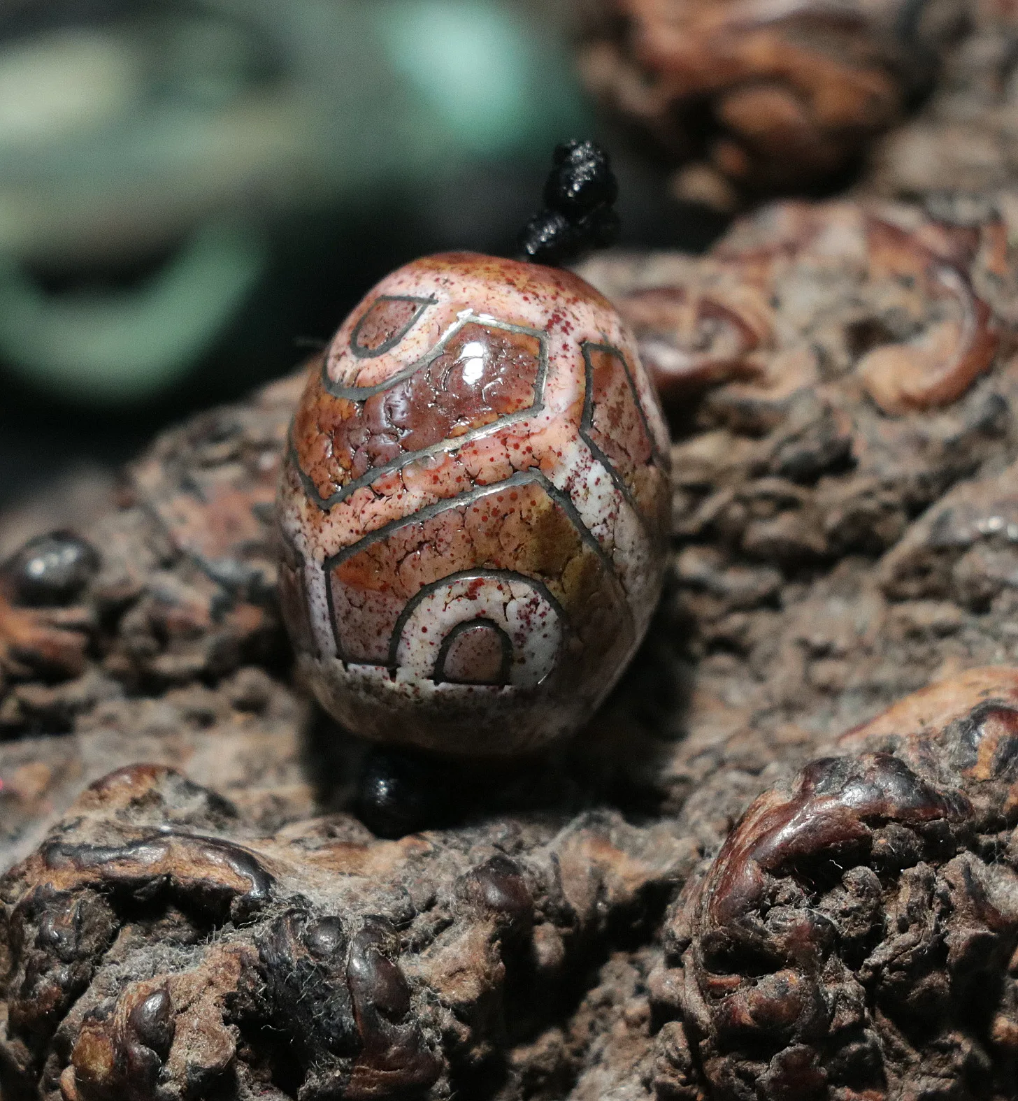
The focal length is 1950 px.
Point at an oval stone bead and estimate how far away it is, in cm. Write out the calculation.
Position in the image: (475, 509)
Opposite edges: (444, 751), (501, 262)
Size in pixels = sqrt((501 - 444)^2 + (751 - 262)^2) = 492 px
Physical size: about 1.9 cm
Depth = focal length * physical size / size in pixels = 1950 * 1.9 / 492 = 7.5 cm
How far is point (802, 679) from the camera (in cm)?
9.0
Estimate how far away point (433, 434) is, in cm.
7.6
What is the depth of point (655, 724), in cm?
8.9
